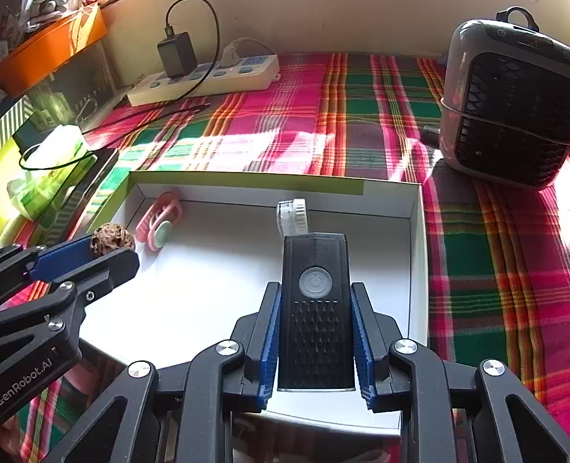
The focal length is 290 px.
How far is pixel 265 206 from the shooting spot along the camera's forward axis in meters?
0.22

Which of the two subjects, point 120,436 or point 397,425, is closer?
point 120,436

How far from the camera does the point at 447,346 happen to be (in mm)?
141

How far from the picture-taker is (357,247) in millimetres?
190

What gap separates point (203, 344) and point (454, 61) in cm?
25.3

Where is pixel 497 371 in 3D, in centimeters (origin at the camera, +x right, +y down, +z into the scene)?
(5.8, 4.1, 5.9)

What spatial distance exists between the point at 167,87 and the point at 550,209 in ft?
1.64

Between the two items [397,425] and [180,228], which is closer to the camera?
[397,425]

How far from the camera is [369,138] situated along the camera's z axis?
26.0 centimetres

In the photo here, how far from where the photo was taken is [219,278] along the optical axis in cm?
19.4

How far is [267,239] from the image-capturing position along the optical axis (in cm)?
20.7

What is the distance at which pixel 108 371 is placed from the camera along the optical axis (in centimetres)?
16.4

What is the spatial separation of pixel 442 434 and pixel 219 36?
544mm

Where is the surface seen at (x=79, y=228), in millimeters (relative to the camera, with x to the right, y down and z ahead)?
(-220, -1, 258)

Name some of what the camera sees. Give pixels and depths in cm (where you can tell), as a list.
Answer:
- white cap (292,216): 18.3 cm
- plaid-covered bench (529,279): 14.9 cm
- black torch (315,313): 10.6 cm
- white box (417,260)

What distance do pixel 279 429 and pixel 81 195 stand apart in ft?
0.98

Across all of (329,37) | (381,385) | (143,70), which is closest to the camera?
(381,385)

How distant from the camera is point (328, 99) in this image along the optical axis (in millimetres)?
318
